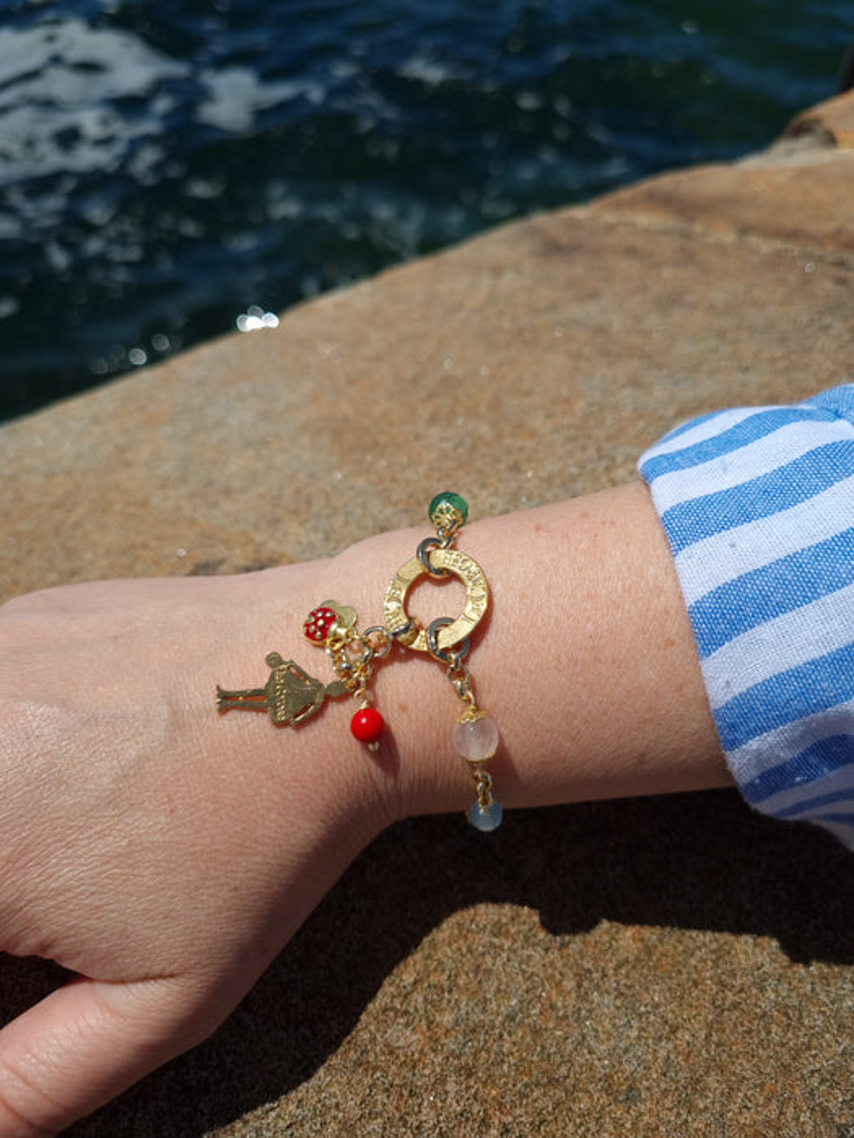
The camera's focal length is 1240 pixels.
gripper aperture needed for the hammered gold ring charm at 467,612, in metres? Roughly is fine. Answer: 0.02 meters
Estimate how far from the lens the hammered gold ring charm at 467,612 is. [metres] Roughly is fine. Answer: 0.24 meters
